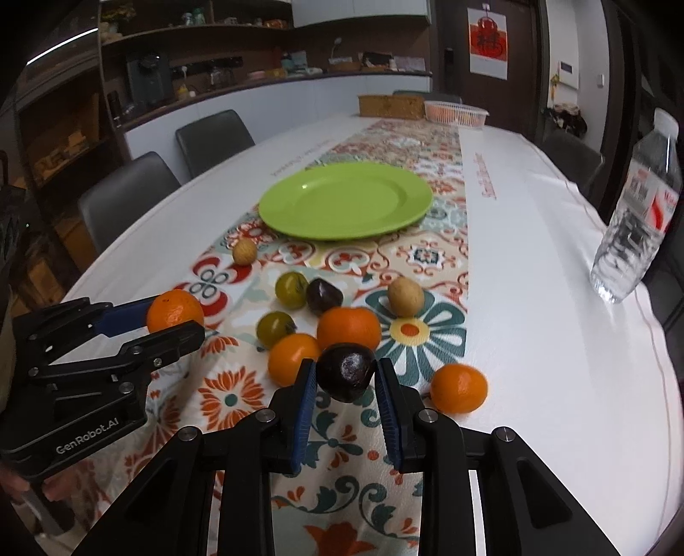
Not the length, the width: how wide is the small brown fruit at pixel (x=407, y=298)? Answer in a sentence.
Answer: The breadth of the small brown fruit at pixel (x=407, y=298) is about 1.0 inches.
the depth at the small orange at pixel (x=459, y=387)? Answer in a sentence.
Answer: The estimated depth of the small orange at pixel (x=459, y=387) from the camera is 5.0 inches.
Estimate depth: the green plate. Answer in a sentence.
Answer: The green plate appears at a camera distance of 12.8 inches.
